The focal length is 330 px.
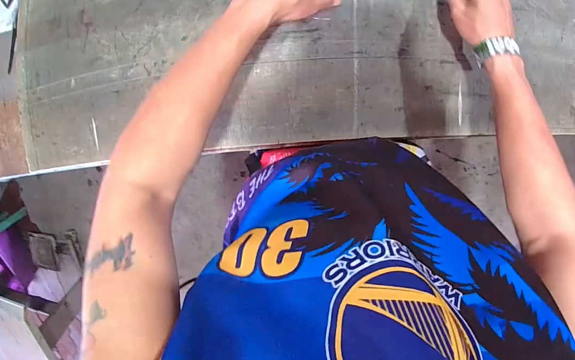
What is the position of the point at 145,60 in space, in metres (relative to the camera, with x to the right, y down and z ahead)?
(-0.225, -0.174, 0.448)

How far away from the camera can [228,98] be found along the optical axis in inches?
18.30

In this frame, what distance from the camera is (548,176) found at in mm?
273

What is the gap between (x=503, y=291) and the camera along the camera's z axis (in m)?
0.193

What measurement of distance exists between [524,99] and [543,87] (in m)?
0.240

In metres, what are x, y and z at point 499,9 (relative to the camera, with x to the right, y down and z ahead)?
(0.233, -0.201, 0.287)

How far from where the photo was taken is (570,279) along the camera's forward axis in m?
0.211

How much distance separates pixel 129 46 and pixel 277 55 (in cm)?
23.9

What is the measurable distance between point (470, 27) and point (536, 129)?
0.141 m

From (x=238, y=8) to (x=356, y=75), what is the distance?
20.6 cm

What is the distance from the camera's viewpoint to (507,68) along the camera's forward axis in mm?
289

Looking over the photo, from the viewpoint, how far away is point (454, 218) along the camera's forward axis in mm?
270

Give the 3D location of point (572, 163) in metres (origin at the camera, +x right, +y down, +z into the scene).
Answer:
(1.436, -0.080, 1.225)

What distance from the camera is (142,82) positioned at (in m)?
0.455

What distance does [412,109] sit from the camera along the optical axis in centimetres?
46.2

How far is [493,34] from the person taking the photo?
0.957 feet
